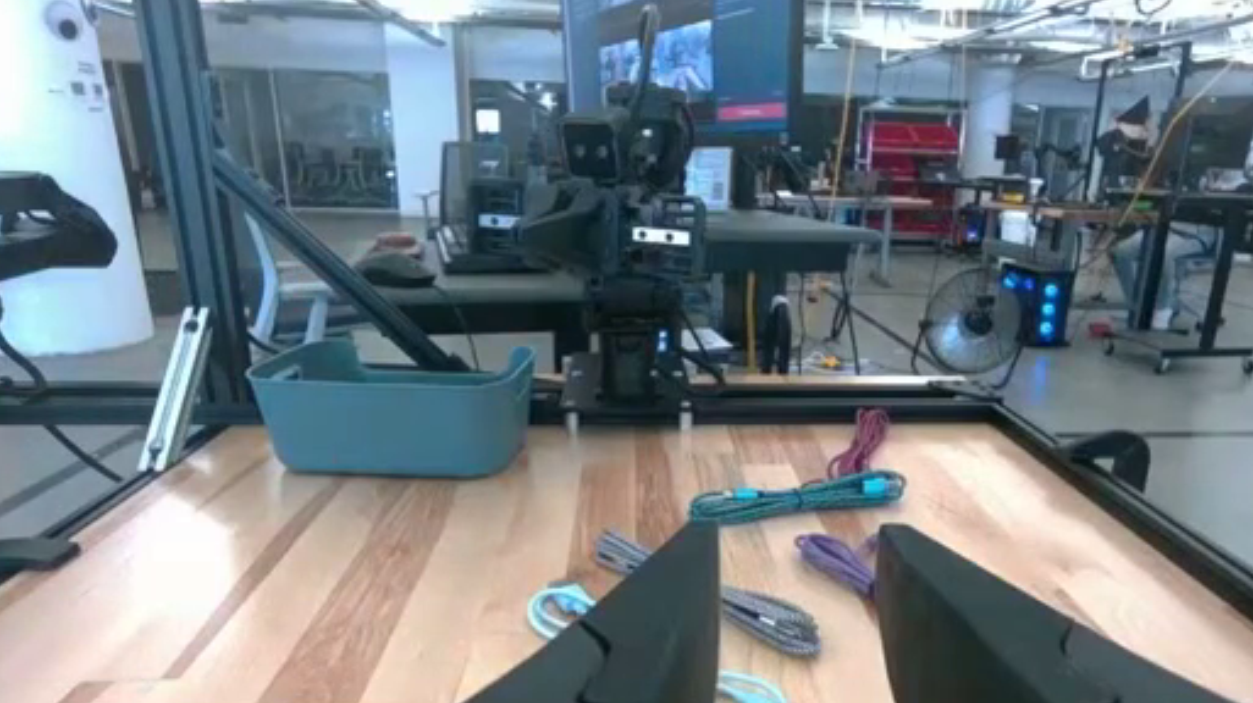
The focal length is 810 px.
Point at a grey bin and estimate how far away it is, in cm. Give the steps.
Location: (362, 418)
Endpoints: (261, 403), (527, 414)
Span in pixels = √((527 − 261)² + (414 − 403)²) = 266 px
Physical span ≈ 19.1 cm
Depth = focal length × physical span ÷ span in pixels = 810 × 19.1 ÷ 266 = 58.2 cm
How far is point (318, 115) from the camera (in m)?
4.148
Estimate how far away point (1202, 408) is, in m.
3.444
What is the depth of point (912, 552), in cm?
9.6
